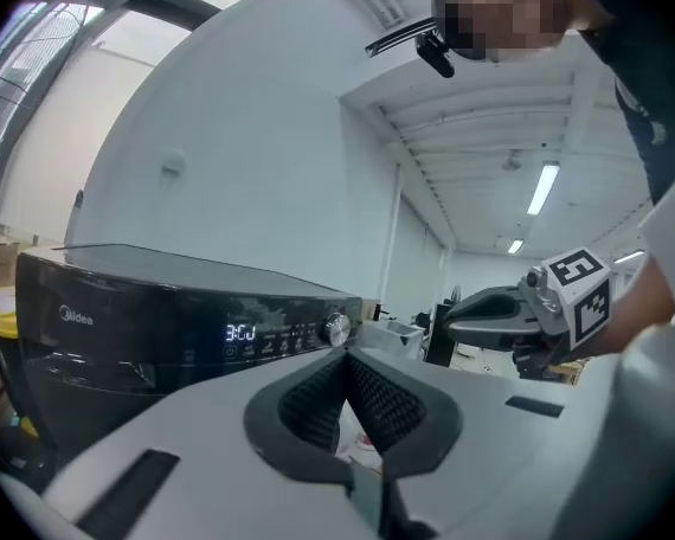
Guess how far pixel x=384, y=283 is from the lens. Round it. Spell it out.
two hundred five centimetres
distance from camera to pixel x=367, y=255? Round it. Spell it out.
one hundred eighty centimetres
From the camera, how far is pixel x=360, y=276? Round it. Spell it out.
one hundred seventy-five centimetres
